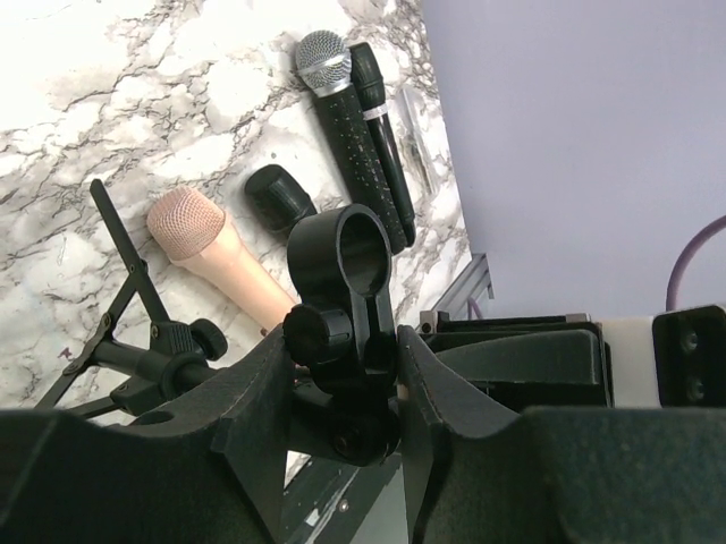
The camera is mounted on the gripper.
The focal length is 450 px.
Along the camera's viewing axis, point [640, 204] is 62.9 centimeters out.
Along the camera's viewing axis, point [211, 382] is 9.4 centimeters out.
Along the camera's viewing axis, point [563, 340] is 18.3 centimeters out.
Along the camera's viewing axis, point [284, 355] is 12.0 centimeters out.
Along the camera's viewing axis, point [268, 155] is 39.0 centimeters out.
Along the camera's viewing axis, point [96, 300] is 27.4 centimeters out.
